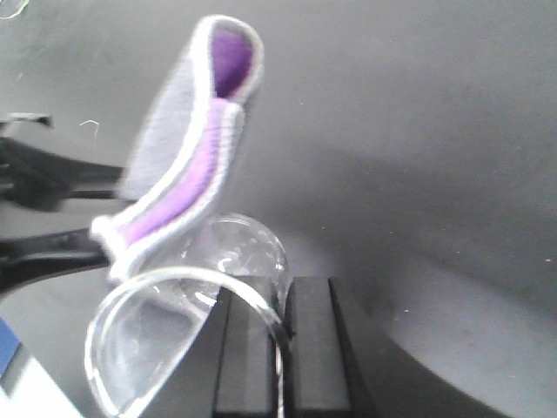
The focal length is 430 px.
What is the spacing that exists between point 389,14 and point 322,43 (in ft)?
0.21

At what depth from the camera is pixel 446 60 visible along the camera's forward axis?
1.109ft

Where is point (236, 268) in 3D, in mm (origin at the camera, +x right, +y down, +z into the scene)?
(-16, 28, 167)

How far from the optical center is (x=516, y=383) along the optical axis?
0.24 metres

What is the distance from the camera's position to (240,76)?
14.3 cm

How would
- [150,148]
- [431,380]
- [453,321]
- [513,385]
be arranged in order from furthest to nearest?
[453,321] → [513,385] → [150,148] → [431,380]

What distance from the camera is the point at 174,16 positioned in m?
0.53

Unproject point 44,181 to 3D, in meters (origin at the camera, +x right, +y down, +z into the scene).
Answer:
(-0.088, -0.005, 0.164)

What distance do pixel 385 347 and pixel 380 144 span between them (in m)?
0.27

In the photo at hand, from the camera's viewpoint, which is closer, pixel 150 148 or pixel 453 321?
pixel 150 148

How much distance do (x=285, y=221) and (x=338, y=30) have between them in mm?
188

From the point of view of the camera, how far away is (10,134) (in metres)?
0.16

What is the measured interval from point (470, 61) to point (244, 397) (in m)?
0.33

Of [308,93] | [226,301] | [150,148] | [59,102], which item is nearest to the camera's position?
[226,301]

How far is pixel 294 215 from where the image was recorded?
0.35 metres

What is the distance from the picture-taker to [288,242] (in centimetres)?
34.1

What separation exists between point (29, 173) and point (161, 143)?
56 mm

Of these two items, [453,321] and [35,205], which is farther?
[453,321]

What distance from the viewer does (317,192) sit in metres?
0.35

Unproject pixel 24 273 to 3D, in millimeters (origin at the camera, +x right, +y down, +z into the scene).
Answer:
(-91, 28, 156)

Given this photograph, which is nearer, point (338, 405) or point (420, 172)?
point (338, 405)

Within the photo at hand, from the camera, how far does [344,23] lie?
401 millimetres

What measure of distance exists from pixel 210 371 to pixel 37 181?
12.3 cm
